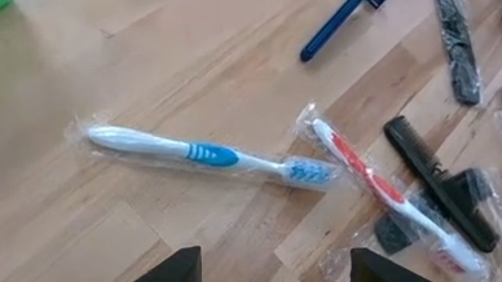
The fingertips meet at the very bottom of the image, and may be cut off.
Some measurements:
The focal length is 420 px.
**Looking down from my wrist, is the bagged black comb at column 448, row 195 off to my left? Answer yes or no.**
no

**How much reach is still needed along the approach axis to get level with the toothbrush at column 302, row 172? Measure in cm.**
Around 17.2 centimetres forward.

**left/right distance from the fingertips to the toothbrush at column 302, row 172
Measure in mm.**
For the toothbrush at column 302, row 172: 33 millimetres to the right.

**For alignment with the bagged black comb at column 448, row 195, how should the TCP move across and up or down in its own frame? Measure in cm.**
To center the bagged black comb at column 448, row 195 on the tool axis, the gripper moves 15.5 centimetres to the right and 5.4 centimetres down.

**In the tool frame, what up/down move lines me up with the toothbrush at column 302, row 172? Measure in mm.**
In the gripper's frame, the vertical correction needed to align with the toothbrush at column 302, row 172 is 24 millimetres down.

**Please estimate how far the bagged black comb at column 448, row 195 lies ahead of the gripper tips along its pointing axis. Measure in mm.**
Roughly 212 millimetres.

